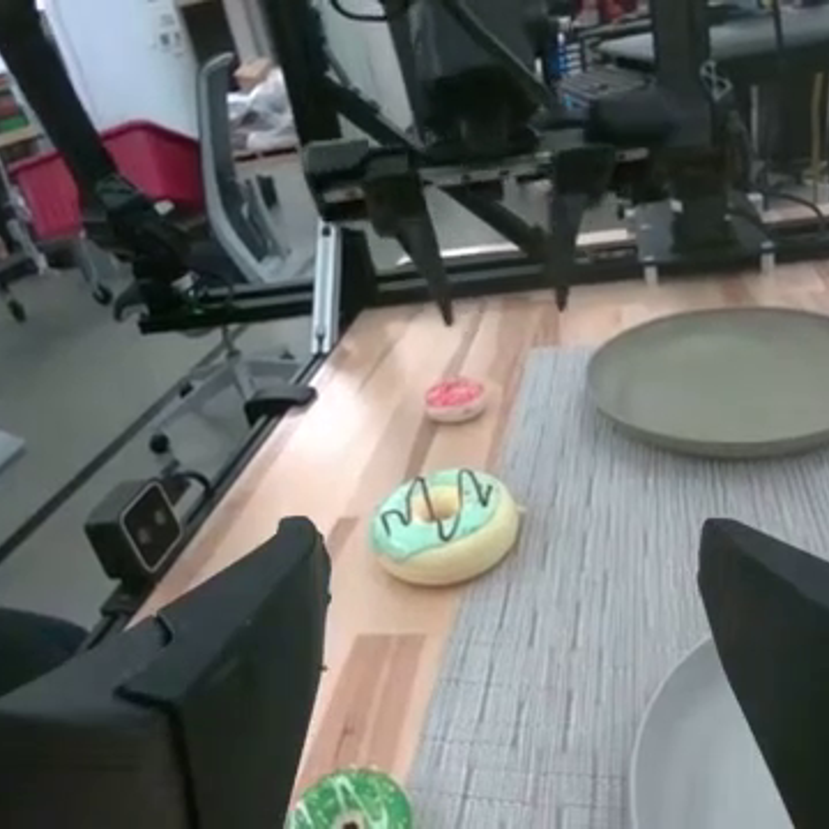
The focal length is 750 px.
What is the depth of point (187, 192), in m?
2.104
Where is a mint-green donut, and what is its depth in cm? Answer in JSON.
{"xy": [404, 537], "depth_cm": 40.0}
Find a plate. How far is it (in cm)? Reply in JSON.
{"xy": [735, 381], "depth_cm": 52.1}
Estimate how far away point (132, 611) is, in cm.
43.2
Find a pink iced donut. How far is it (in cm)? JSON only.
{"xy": [459, 394], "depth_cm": 56.2}
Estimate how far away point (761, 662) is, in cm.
8.9
